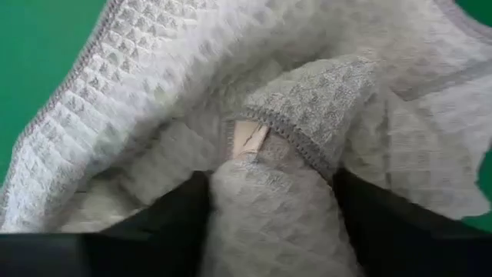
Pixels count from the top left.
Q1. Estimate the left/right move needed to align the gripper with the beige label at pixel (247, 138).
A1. 10mm left

